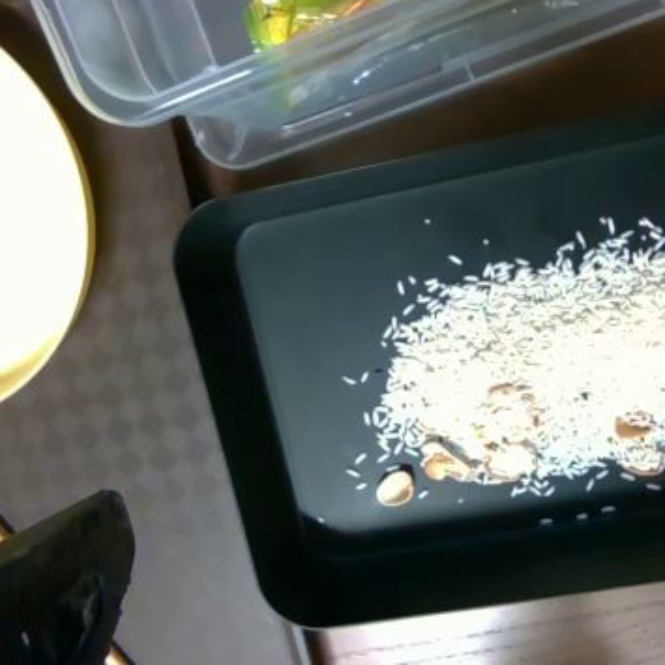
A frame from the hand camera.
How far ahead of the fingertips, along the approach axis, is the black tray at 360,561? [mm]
148 millimetres.
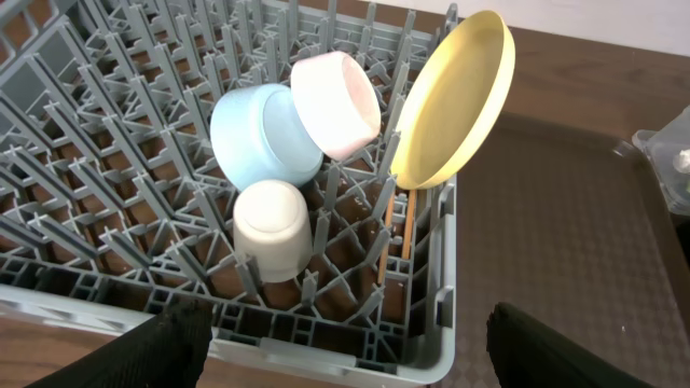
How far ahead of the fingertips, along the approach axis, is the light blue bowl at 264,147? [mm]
218 millimetres.
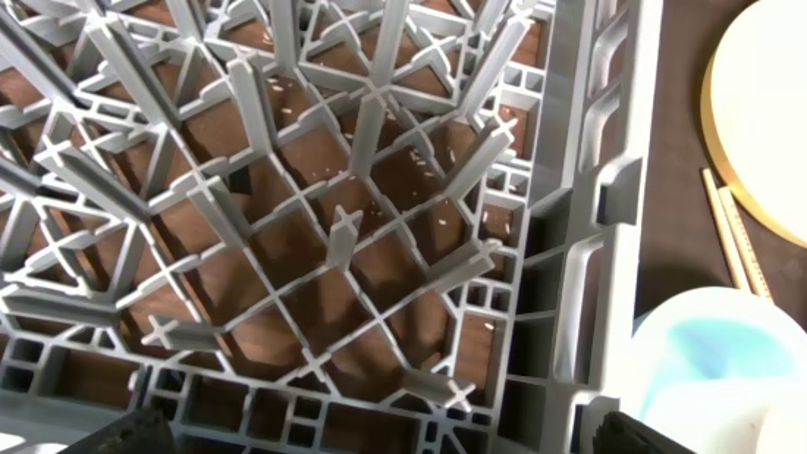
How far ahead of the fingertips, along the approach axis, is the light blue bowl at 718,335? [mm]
131 millimetres.
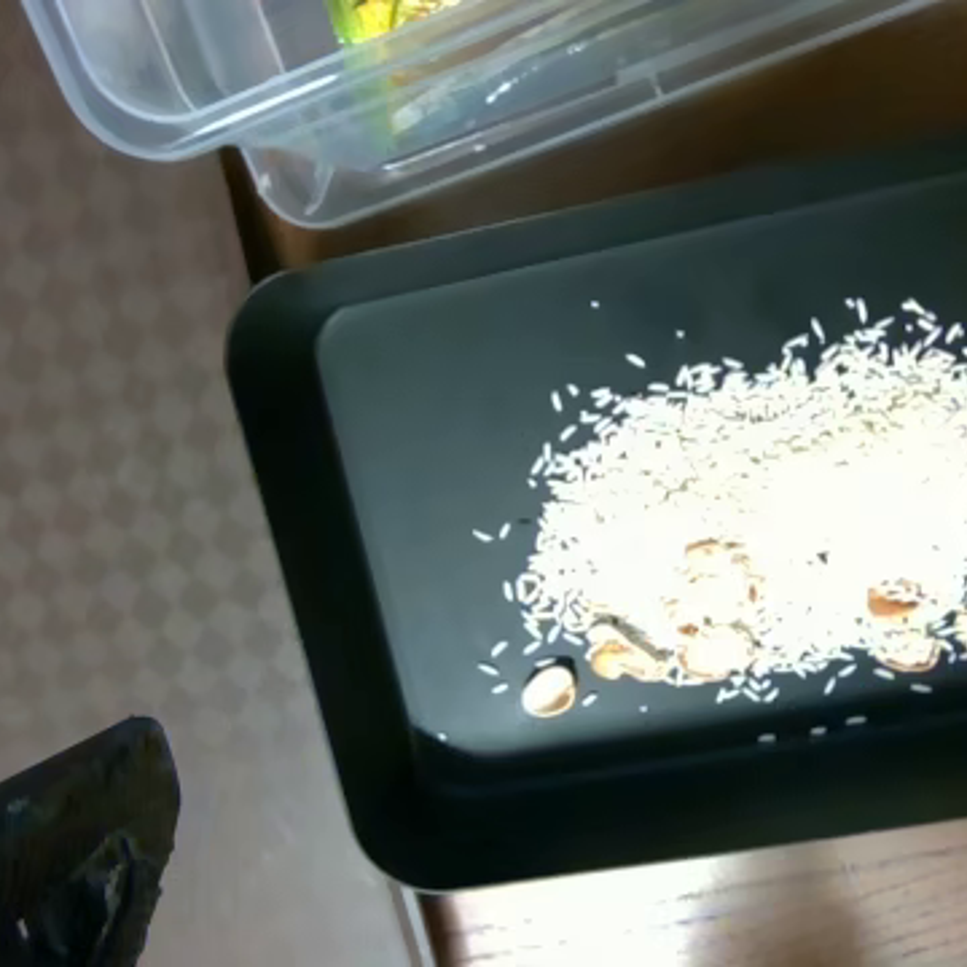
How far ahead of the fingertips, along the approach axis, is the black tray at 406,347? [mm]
190 millimetres.
